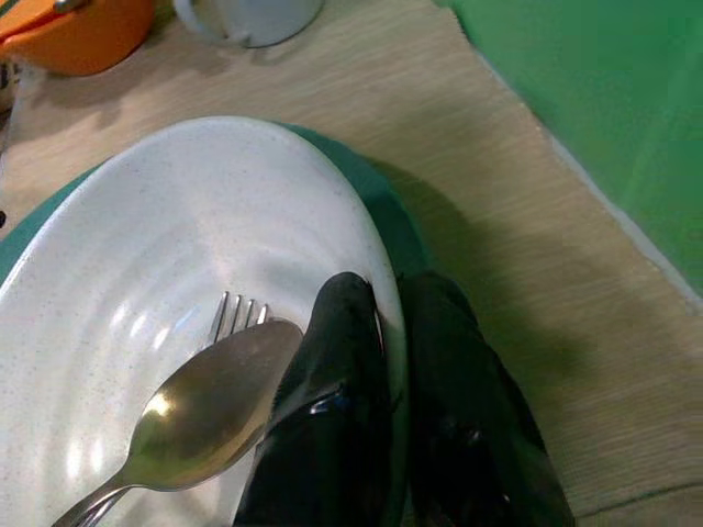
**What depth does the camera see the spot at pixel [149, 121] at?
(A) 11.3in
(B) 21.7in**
A

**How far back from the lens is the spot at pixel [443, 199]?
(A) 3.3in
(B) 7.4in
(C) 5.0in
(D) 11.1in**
B

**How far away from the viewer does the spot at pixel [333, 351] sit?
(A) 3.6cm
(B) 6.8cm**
B

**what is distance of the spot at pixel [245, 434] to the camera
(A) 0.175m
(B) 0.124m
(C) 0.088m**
B

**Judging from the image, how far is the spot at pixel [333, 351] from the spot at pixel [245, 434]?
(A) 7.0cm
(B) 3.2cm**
A

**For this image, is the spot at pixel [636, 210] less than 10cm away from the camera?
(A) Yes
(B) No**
B

